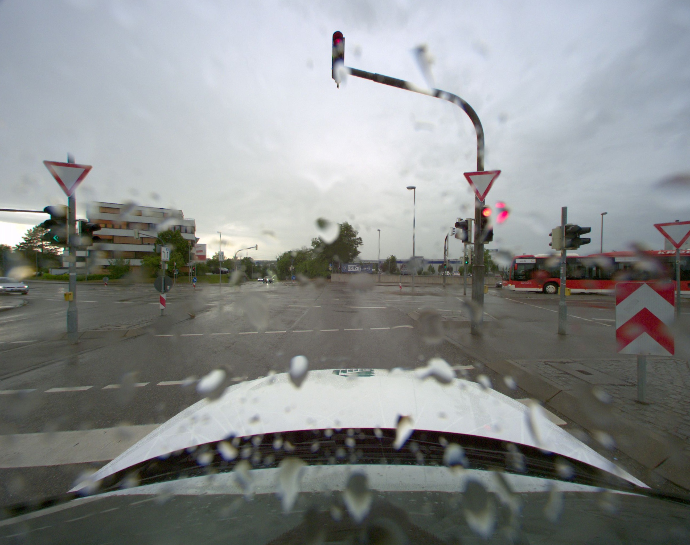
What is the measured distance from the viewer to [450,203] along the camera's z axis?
6585 mm

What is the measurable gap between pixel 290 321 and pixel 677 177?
26.5ft

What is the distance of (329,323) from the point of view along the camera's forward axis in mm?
7801

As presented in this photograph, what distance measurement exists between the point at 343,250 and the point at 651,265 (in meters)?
39.7

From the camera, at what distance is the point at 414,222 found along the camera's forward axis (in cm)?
1982

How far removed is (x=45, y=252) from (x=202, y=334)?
114 meters

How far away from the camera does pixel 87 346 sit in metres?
5.61

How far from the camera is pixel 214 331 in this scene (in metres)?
7.04

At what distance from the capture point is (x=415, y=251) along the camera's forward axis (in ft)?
65.2

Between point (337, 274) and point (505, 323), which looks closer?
point (505, 323)

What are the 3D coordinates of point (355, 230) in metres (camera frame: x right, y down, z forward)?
(1.12, -7.75, 50.36)

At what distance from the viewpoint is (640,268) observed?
58.0 ft

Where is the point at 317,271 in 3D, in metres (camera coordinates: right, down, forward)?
(-8.11, 0.19, 64.83)

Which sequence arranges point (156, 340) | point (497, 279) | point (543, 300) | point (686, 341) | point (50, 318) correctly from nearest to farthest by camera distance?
point (543, 300) < point (686, 341) < point (156, 340) < point (50, 318) < point (497, 279)

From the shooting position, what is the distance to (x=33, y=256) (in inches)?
2923

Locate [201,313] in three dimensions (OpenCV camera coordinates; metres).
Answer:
(-6.09, 1.70, 10.56)

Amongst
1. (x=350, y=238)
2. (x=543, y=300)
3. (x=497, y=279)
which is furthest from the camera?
(x=350, y=238)

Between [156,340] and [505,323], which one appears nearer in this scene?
[505,323]

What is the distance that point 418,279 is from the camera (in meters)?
35.3

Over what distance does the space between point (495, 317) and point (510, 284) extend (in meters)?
13.5

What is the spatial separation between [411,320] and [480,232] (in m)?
3.27

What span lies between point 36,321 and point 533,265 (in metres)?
27.2

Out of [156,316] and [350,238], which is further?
[350,238]
